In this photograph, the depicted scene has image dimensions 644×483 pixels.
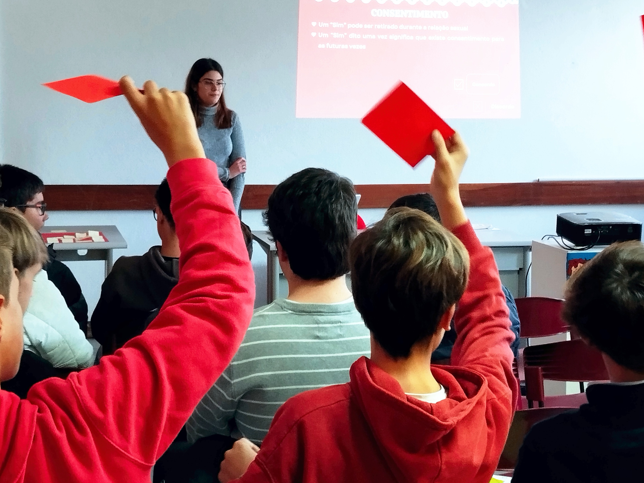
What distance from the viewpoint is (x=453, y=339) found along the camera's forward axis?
1996 millimetres

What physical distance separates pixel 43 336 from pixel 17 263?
0.97m

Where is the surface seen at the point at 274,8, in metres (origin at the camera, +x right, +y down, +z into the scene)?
(-0.30, -1.48, 4.48)

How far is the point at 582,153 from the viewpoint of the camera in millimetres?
4980

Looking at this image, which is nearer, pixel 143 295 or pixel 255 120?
pixel 143 295

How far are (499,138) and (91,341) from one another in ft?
9.88

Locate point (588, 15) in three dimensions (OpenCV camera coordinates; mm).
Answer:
(1855, -1575, 4869)

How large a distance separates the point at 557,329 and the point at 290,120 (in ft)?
8.74

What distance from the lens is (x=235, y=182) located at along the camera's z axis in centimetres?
433

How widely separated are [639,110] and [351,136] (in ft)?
6.92

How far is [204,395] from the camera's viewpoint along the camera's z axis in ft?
4.36

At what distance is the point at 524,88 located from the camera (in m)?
4.84

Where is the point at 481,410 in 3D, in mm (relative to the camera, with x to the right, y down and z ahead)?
(209, 221, 921)

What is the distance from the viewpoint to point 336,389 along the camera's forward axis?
93cm

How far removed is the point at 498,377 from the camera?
100cm

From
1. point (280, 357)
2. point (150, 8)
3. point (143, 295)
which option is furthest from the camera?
point (150, 8)

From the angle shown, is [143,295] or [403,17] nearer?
[143,295]

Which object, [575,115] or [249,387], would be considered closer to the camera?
[249,387]

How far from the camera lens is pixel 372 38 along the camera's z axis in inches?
180

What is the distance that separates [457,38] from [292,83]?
114 centimetres

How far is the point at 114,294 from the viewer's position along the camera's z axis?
2.22m

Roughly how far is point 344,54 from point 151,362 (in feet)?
13.1

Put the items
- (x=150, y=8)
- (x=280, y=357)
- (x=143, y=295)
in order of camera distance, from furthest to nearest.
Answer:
(x=150, y=8)
(x=143, y=295)
(x=280, y=357)
